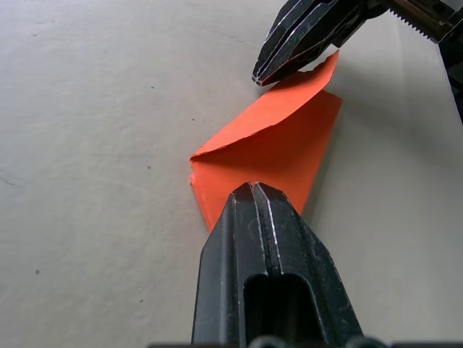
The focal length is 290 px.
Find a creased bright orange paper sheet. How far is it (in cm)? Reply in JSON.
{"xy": [230, 159], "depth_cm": 12.6}
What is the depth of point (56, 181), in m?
0.100
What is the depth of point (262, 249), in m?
0.062
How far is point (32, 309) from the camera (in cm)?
7.9
